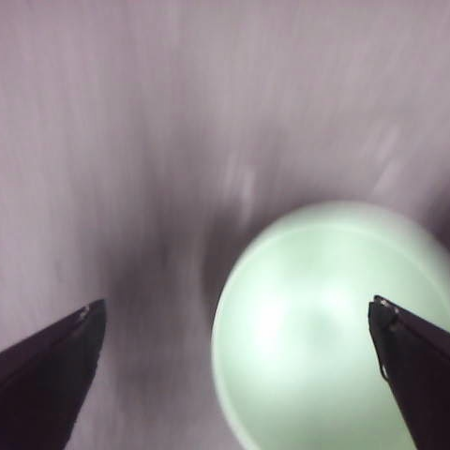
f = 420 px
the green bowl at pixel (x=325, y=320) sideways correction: Right 6.2 cm.
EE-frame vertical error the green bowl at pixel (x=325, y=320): Down 9.8 cm.
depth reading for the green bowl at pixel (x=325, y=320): 30.4 cm.
